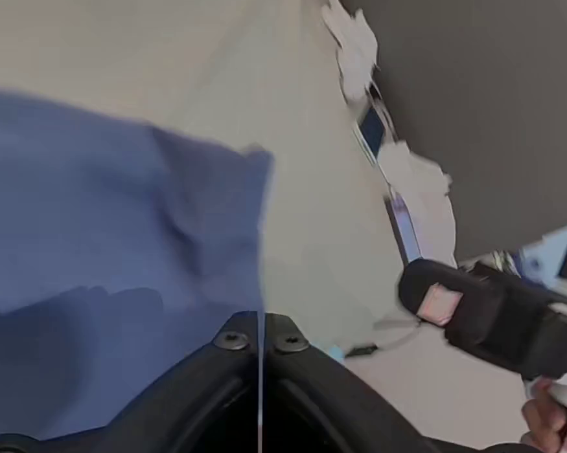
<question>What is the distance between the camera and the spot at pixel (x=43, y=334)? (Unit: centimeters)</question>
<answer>It's roughly 13.8 cm from the lens.</answer>
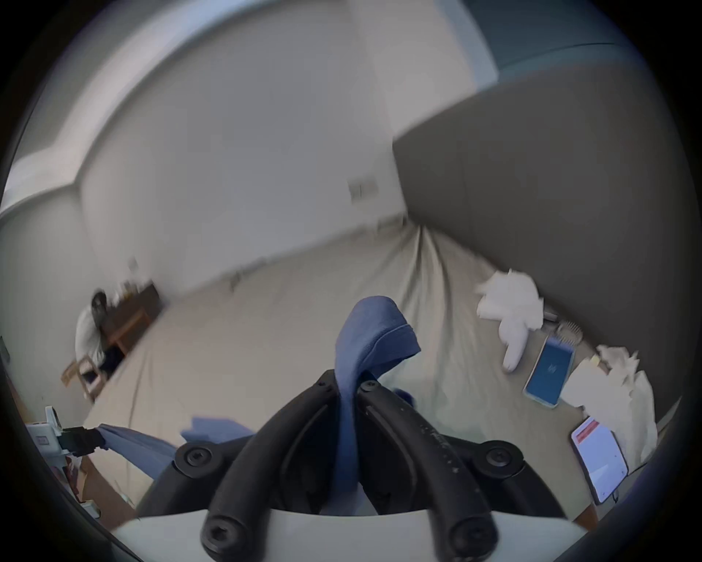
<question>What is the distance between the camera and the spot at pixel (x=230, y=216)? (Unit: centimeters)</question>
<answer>It's roughly 121.5 cm from the lens.</answer>
